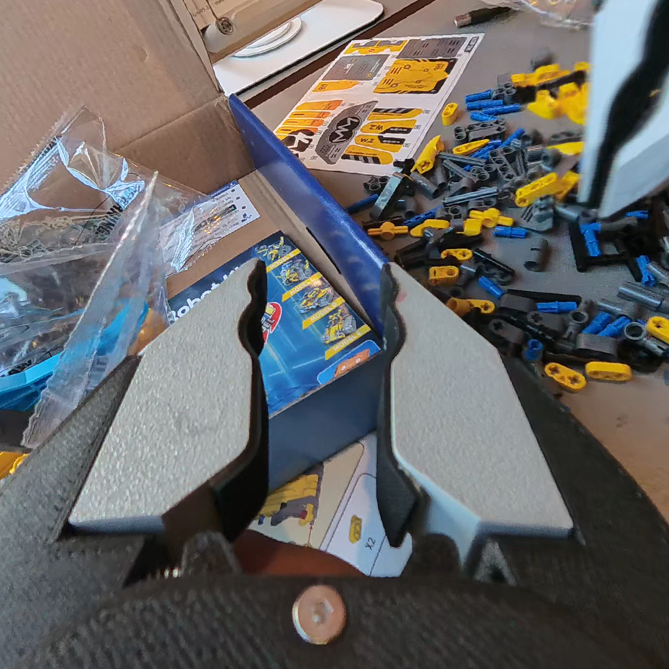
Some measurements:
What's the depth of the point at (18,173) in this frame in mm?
269mm
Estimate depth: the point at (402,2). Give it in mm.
435mm
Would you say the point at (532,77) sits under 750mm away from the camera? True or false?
true
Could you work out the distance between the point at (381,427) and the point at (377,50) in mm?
417mm
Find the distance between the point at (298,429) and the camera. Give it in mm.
161mm
